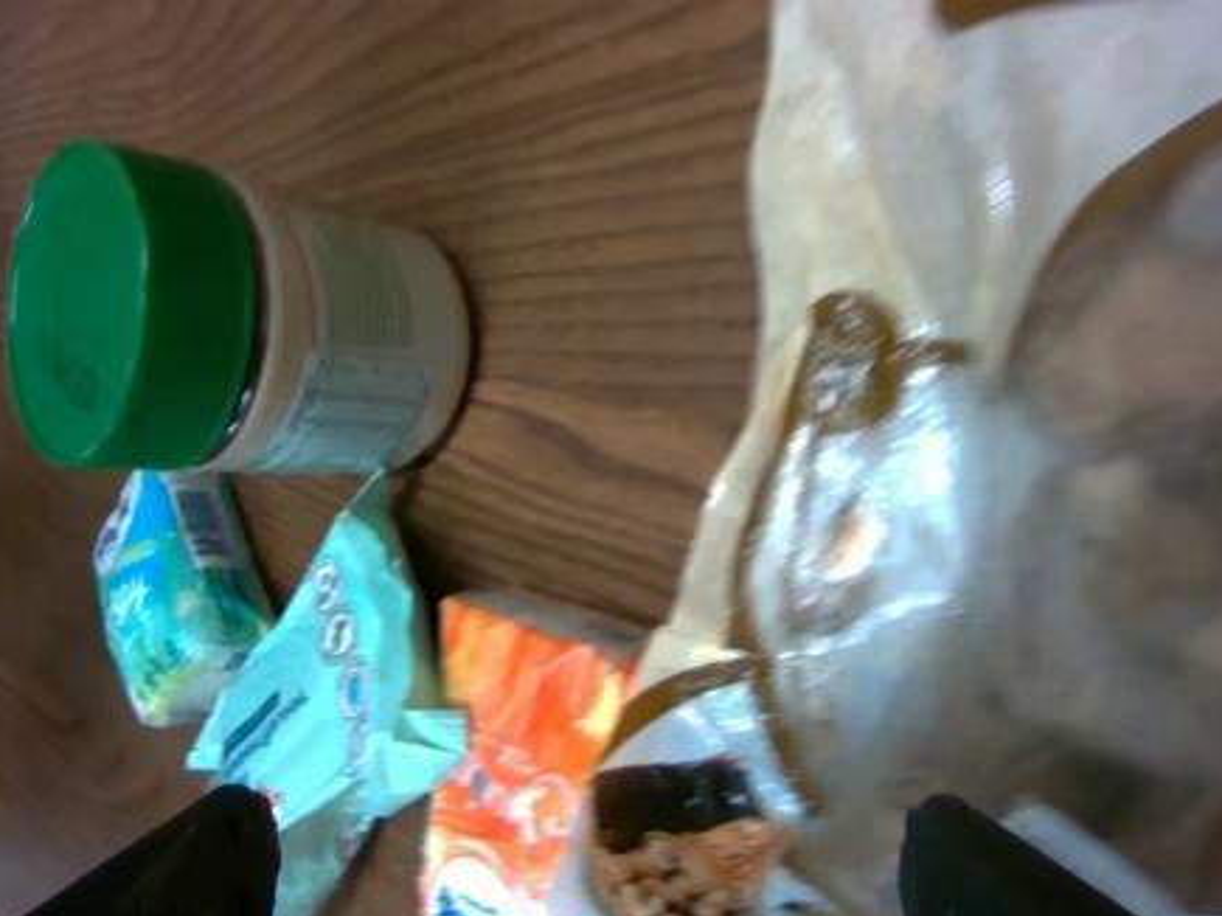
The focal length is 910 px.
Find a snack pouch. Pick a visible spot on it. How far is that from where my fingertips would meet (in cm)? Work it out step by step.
Where the fingertips would meet: at (594, 837), depth ≈ 9.5 cm
Snack pouch: at (184, 599), depth ≈ 26.2 cm
Forward = object depth - fingertip depth = 26.2 - 9.5 = 16.7 cm
Right of the fingertips ≈ -11.9 cm
Down from the fingertips ≈ -0.7 cm
Distance = √(forward² + right² + down²) = √(16.7² + (-11.9)² + (-0.7)²) = 20.5 cm
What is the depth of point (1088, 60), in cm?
10.8
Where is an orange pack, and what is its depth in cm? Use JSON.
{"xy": [537, 661], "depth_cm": 18.3}
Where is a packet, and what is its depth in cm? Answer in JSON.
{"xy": [332, 734], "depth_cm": 21.4}
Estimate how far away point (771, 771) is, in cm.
16.4
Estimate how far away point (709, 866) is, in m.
0.167
